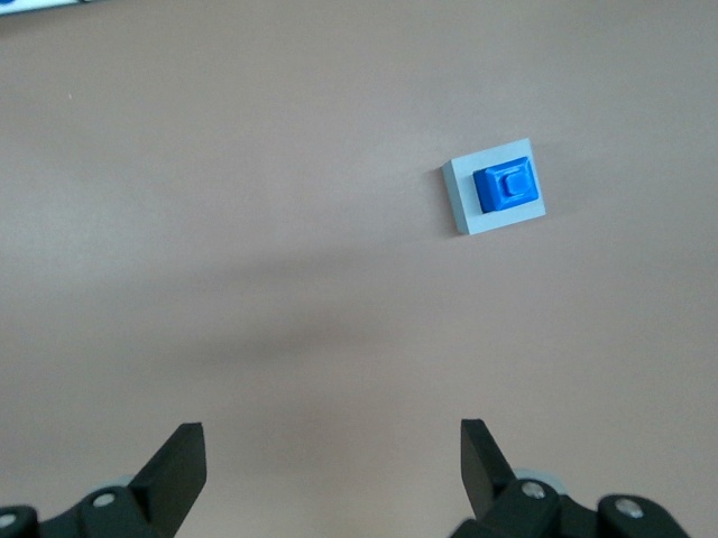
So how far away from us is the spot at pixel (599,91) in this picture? approx. 54.9 centimeters
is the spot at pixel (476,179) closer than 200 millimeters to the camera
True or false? false
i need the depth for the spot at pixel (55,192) approx. 59.1 centimeters
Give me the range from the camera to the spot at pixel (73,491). approx. 64.6 centimeters
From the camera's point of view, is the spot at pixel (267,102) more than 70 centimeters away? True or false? false
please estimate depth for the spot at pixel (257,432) approx. 62.2 centimeters
